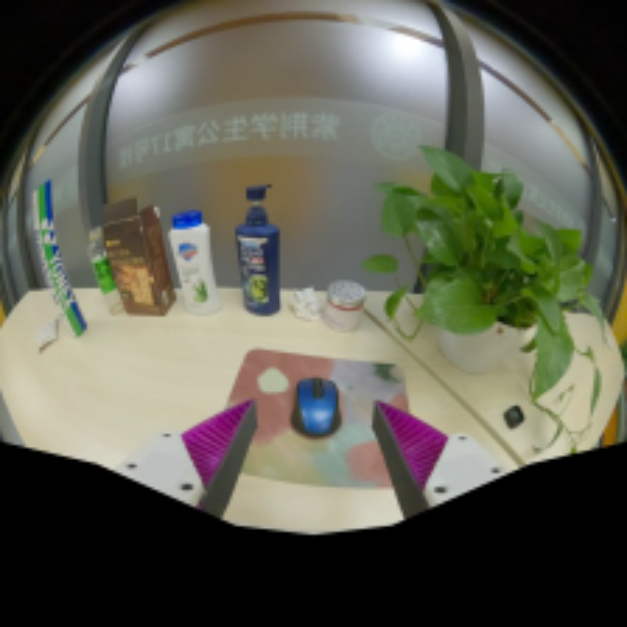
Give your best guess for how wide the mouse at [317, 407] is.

~5.1 cm

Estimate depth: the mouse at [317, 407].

~28.1 cm

